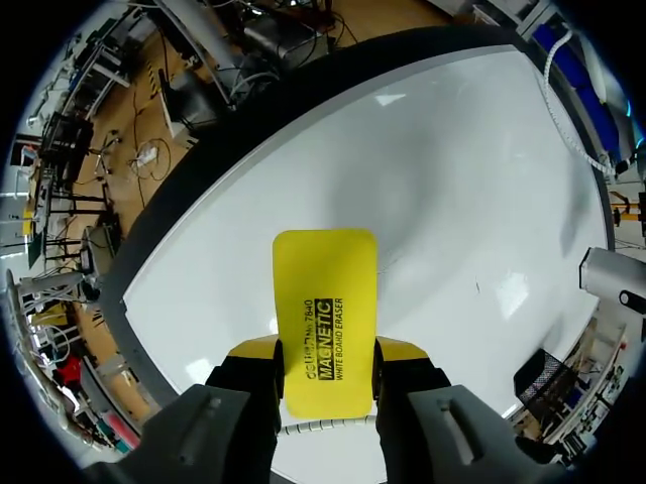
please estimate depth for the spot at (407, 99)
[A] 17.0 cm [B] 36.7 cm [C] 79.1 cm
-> A
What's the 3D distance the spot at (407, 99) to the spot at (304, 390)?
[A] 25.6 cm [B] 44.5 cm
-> A
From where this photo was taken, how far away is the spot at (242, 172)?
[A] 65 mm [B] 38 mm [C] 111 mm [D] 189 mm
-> D
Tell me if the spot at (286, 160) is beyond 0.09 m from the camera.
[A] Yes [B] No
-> A
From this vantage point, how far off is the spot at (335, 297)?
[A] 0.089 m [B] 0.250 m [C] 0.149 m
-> A
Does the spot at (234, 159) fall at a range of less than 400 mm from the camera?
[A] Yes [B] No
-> A
